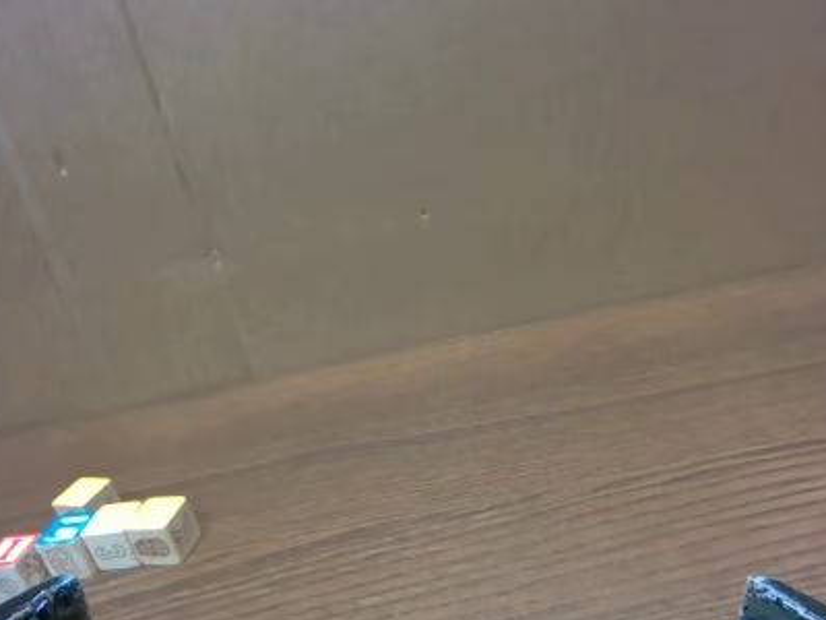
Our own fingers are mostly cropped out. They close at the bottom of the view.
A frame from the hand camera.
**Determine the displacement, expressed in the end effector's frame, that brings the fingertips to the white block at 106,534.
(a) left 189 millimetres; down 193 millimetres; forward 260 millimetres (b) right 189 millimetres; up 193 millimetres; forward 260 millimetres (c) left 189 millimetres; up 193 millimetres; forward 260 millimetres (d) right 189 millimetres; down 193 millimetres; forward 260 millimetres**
a

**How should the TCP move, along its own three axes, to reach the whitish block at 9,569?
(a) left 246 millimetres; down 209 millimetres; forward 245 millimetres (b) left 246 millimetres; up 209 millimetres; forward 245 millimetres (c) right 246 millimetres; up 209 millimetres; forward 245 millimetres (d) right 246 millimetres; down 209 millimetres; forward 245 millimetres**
a

